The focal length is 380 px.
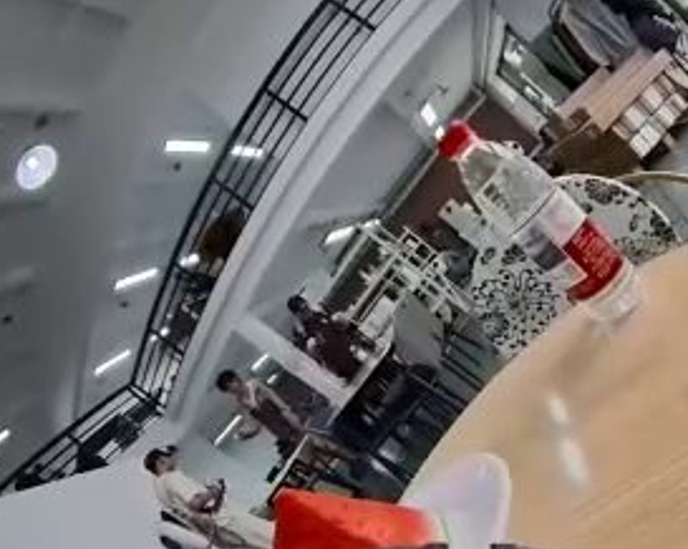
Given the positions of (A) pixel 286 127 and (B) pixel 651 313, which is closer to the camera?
(B) pixel 651 313

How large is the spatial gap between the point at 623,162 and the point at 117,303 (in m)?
6.12

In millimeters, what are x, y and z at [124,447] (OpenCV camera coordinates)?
(-3260, 2243, 5081)

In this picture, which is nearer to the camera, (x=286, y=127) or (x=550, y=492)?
(x=550, y=492)

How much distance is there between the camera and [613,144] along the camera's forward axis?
2.18 meters

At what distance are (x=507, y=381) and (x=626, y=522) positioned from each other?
266mm

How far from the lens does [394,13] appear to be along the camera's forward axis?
364.1cm

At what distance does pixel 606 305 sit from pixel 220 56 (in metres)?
5.19

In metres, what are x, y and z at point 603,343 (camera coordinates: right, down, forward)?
(0.214, 0.052, 0.265)

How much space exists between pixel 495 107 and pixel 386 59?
8.270ft

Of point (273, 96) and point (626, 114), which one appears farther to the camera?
point (273, 96)

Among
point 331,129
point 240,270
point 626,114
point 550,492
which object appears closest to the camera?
point 550,492

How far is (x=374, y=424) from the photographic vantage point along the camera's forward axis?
86.25 inches

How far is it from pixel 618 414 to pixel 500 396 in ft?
0.64

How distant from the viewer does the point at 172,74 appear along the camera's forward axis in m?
4.50

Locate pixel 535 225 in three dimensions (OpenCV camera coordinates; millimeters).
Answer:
(145, -44, 275)

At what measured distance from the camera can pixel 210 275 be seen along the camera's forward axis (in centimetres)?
520.0

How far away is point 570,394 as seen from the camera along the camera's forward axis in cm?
25.8

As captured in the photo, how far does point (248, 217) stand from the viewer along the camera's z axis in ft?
16.06

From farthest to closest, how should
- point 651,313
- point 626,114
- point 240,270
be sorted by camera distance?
point 240,270
point 626,114
point 651,313

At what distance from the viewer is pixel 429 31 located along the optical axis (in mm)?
3629

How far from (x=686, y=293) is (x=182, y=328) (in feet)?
19.44

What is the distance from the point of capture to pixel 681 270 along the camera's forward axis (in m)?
0.23
